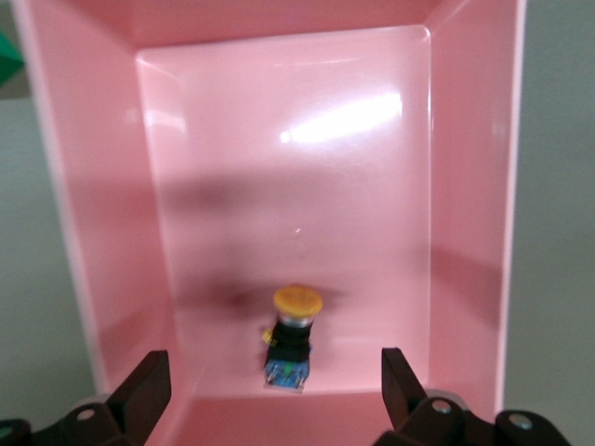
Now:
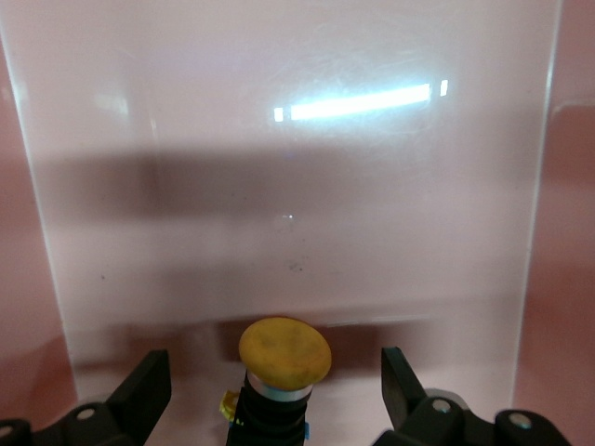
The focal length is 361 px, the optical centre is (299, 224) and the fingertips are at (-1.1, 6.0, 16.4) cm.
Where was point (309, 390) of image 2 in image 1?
[311, 321]
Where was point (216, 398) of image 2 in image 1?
[260, 333]
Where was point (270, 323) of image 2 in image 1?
[289, 287]
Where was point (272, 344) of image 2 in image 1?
[291, 296]
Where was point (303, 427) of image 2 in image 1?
[308, 345]
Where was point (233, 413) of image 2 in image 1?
[270, 340]
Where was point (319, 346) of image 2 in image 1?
[316, 297]
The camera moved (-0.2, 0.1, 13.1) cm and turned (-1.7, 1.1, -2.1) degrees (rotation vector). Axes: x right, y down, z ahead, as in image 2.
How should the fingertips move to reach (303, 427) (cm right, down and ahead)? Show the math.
Match in image 1: (308, 345)
Lens distortion: small
Corrected for the turn = (308, 345) rotated by (1.7, -1.1, 2.1) degrees = (297, 333)
Shift in y = 333 - 427 = -94 px
Pixels from centre = 333 - 224 = 109 px
Depth = (focal length × move down - pixels from centre × move ahead) / shift = (361 × 0.1 - 109 × 13.1) / (-94) = (36.1 - 1427.9) / (-94) = -1391.8 / (-94) = 14.8 cm
Right of the camera = (x - centre x) × depth / focal length = (303 - 299) × 14.8 / 361 = 0.2 cm
Down from the camera = (y - centre y) × depth / focal length = (427 - 224) × 14.8 / 361 = 8.3 cm
From the fingertips = (right, down, depth) - fingertips = (0.2, 8.3, 14.8) - (-1.1, 6.0, 16.4) = (1.3, 2.3, -1.6) cm
Between the fingers? no
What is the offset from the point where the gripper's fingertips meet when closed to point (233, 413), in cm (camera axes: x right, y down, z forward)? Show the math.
Match in image 1: (270, 340)
Lens distortion: small
Corrected for the turn = (270, 340) rotated by (1.7, -1.1, 2.1) degrees = (259, 327)
Shift in y = 327 - 413 = -86 px
Pixels from centre = 327 - 224 = 103 px
Depth = (focal length × move down - pixels from centre × move ahead) / shift = (361 × 0.1 - 103 × 13.1) / (-86) = (36.1 - 1349.3) / (-86) = -1313.2 / (-86) = 15.3 cm
Right of the camera = (x - centre x) × depth / focal length = (233 - 299) × 15.3 / 361 = -2.8 cm
Down from the camera = (y - centre y) × depth / focal length = (413 - 224) × 15.3 / 361 = 8.0 cm
From the fingertips = (right, down, depth) - fingertips = (-2.8, 8.0, 15.3) - (-1.1, 6.0, 16.4) = (-1.7, 2.0, -1.1) cm
Between the fingers? no
